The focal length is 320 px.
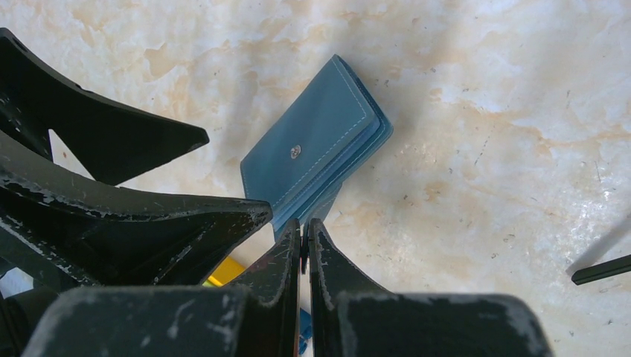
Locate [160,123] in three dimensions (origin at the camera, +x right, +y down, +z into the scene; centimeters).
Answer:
(-10.1, -3.7, 20.9)

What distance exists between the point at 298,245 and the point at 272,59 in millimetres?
173

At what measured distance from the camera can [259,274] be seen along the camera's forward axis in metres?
0.083

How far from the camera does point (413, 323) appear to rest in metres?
0.031

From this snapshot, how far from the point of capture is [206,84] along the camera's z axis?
269mm

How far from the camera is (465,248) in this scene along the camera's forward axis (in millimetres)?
194

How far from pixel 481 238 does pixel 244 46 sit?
215mm

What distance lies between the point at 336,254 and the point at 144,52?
0.296 metres

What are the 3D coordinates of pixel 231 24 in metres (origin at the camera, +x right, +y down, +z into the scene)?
(-0.067, -0.122, 0.251)

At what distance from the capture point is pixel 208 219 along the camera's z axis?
14.8 cm

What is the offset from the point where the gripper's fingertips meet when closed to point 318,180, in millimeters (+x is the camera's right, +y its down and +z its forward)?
(5, -21, 28)

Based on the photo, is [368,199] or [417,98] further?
[368,199]

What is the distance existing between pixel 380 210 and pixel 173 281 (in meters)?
0.131

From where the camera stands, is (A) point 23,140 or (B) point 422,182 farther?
(B) point 422,182

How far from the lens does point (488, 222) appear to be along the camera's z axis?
18.7 cm

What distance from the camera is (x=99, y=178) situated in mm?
208

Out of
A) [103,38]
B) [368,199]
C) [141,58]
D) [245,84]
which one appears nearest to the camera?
[368,199]

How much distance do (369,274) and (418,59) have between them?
0.144 m

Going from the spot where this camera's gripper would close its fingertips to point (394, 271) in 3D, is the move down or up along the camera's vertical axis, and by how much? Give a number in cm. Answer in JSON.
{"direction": "down", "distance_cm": 4.1}

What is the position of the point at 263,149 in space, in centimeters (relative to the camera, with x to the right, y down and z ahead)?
(-3.5, -2.2, 22.0)

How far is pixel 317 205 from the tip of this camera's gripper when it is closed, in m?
0.041

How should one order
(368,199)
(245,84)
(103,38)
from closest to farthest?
1. (368,199)
2. (245,84)
3. (103,38)

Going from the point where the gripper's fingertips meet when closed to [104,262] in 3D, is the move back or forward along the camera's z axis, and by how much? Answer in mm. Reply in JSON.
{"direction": "back", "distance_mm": 25}

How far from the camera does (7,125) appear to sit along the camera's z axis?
13.3 cm

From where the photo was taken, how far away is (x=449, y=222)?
0.197 m

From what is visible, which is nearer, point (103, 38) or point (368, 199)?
point (368, 199)

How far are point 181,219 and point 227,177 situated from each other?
0.137 meters
